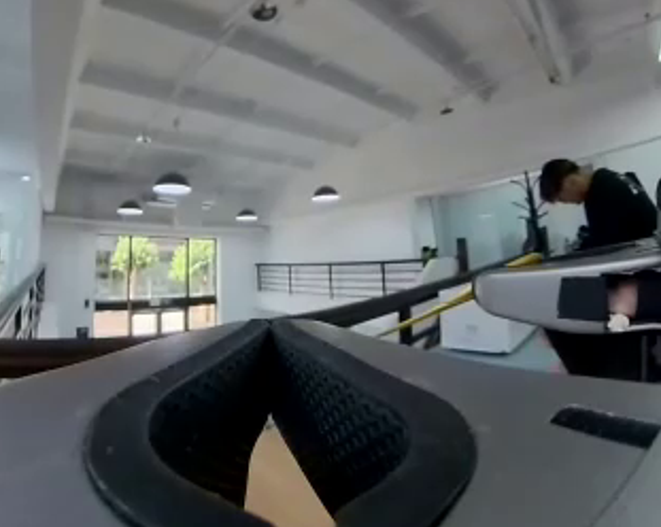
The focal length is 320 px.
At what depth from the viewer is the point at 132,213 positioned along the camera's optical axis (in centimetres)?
543.2

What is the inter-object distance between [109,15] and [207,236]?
16.067 feet

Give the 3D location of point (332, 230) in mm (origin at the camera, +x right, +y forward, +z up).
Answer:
(52, 6551, 650)

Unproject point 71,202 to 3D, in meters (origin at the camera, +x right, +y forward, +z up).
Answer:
(-4.839, 4.797, 0.871)

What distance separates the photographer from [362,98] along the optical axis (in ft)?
14.734

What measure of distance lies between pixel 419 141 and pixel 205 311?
5457 mm

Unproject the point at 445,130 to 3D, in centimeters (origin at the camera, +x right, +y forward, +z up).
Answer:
(209.2, 531.5, 220.8)

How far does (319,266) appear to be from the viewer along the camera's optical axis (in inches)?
264.18

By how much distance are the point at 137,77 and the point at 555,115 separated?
6243mm

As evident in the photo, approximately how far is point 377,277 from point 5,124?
6.786 m

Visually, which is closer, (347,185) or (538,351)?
(538,351)

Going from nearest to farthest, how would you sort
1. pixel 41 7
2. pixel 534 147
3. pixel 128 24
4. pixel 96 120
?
pixel 41 7 < pixel 128 24 < pixel 96 120 < pixel 534 147

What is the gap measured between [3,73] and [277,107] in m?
4.201

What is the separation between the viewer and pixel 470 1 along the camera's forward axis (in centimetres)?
262.6

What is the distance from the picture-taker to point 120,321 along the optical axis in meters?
5.650

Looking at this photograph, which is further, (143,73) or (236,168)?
(236,168)

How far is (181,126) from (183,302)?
142.48 inches

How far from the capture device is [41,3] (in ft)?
2.025

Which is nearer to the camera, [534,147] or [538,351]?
[538,351]

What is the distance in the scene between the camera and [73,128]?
3.724 metres

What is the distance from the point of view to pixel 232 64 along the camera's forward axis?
336.8cm

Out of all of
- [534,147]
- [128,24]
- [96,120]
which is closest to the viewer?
[128,24]

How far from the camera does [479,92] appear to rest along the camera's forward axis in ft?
15.462
